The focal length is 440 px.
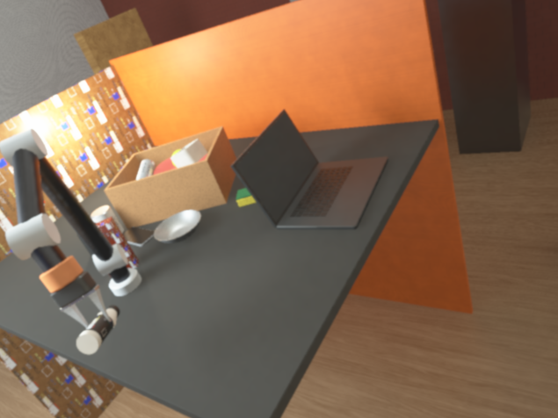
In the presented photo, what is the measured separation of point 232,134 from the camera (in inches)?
79.19

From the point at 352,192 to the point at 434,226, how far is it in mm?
659

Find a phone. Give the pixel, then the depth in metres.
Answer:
(138,236), 1.481 metres

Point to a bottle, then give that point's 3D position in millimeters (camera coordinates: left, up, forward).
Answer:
[97, 331], at (348, -236, 822)

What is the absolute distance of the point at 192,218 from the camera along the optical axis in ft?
4.720

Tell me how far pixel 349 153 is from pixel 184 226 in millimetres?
608

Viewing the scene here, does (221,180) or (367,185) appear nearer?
(367,185)

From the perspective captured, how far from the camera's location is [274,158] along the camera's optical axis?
131.3cm

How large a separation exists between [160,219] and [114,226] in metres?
0.288

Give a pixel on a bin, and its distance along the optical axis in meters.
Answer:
[190, 154], 1.475 meters

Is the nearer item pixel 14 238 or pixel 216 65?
pixel 14 238

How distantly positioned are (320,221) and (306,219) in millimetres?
49

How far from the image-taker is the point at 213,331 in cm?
97.9

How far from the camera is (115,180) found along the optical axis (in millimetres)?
1565

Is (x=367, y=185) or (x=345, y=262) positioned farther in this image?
(x=367, y=185)

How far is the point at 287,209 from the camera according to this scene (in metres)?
1.299

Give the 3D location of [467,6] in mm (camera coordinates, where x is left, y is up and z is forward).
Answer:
(-1052, 1136, 2516)

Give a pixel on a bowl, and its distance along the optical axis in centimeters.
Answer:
(177, 227), 144.4 centimeters

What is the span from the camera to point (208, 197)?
4.867 feet

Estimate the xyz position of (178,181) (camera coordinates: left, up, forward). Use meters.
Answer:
(0.338, 0.094, 1.458)

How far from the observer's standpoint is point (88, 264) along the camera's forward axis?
1.447m
